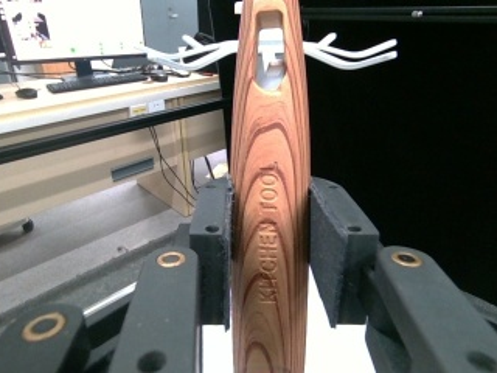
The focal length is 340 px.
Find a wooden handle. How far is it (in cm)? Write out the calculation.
Pixel: (269, 167)
Edges: (235, 186), (308, 186)
Apparent span = 308 − 235 = 73 px
Real span ≈ 2.2 cm
Depth = focal length × real span / apparent span = 340 × 2.2 / 73 = 10.2 cm
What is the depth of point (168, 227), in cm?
180.4
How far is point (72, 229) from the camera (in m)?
1.800
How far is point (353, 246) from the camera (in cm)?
7.7
